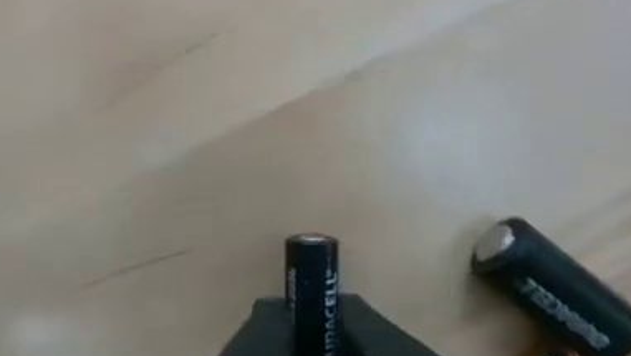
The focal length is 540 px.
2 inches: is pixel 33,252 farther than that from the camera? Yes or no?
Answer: Yes
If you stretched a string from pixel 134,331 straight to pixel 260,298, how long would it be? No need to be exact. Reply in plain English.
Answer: The distance separating pixel 134,331 and pixel 260,298 is roughly 1 inch.
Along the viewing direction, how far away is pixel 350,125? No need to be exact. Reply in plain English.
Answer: Pixel 350,125 is at a depth of 4 inches.
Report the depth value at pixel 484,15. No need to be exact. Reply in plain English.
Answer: The range from the camera to pixel 484,15 is 4 inches.
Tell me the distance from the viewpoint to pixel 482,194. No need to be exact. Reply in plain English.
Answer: Looking through the camera, pixel 482,194 is about 4 inches away.
